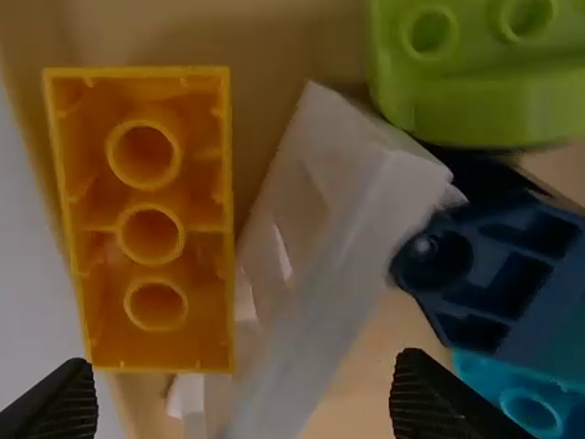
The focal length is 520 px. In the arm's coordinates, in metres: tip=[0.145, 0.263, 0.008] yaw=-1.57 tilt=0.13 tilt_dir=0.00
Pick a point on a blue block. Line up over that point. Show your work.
Blue block: at (498, 270)
Going straight down, the gripper lands at: (244, 382)
Gap right in the picture ≈ 0.048 m
Gap up in the picture ≈ 0.018 m
Picture right, in the arm's axes = (cos(yaw), sin(yaw)) = (cos(-1.57), sin(-1.57)) = (0.001, -1.000)
Picture up, in the arm's axes = (-sin(yaw), cos(yaw)) = (1.000, 0.001)
Move = gap right * picture right + gap up * picture up = 0.048 * (0.001, -1.000) + 0.018 * (1.000, 0.001) = (0.018, -0.048) m
Goal = tip + move = (0.145, 0.263) + (0.018, -0.048) = (0.163, 0.215) m
Length of the move = sqrt(0.018^2 + (-0.048)^2) = 0.051 m
Already lined up (within 0.02 m)? 0.051 >= 0.02, so no
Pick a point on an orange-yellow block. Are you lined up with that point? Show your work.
Orange-yellow block: at (139, 135)
Going straight down, the gripper lands at: (244, 382)
Gap right in the picture ≈ -0.021 m
Gap up in the picture ≈ 0.042 m
Picture right, in the arm's axes = (cos(yaw), sin(yaw)) = (cos(-1.57), sin(-1.57)) = (0.001, -1.000)
Picture up, in the arm's axes = (-sin(yaw), cos(yaw)) = (1.000, 0.001)
Move = gap right * picture right + gap up * picture up = -0.021 * (0.001, -1.000) + 0.042 * (1.000, 0.001) = (0.042, 0.021) m
Goal = tip + move = (0.145, 0.263) + (0.042, 0.021) = (0.187, 0.284) m
Length of the move = sqrt(0.042^2 + 0.021^2) = 0.047 m
Lined up (within 0.02 m)? 0.047 >= 0.02, so no
